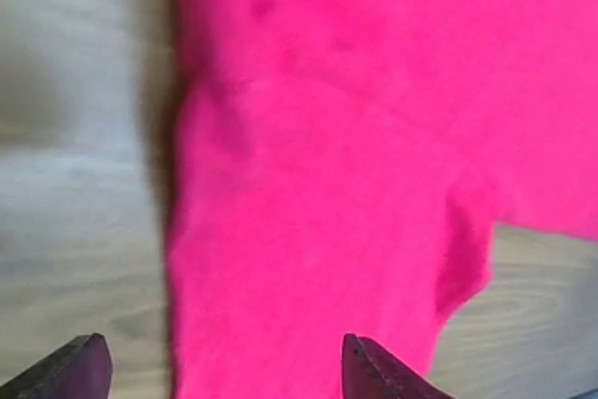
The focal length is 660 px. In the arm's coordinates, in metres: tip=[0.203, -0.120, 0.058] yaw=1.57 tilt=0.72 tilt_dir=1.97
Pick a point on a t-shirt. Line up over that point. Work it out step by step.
T-shirt: at (438, 51)
Spot straight below the gripper: (108, 245)
Gap right in the image: about 0.135 m
Gap up in the image: about 0.028 m
Image right, in the arm's axes = (cos(yaw), sin(yaw)) = (cos(1.57), sin(1.57)) = (0.001, 1.000)
Image up, in the arm's axes = (-sin(yaw), cos(yaw)) = (-1.000, 0.001)
Move = gap right * image right + gap up * image up = 0.135 * (0.001, 1.000) + 0.028 * (-1.000, 0.001) = (-0.028, 0.135) m
Target = tip + move = (0.203, -0.120) + (-0.028, 0.135) = (0.175, 0.015) m
Distance to move = sqrt((-0.028)^2 + 0.135^2) = 0.138 m
Lined up to begin with (within 0.02 m)? 0.138 >= 0.02, so no
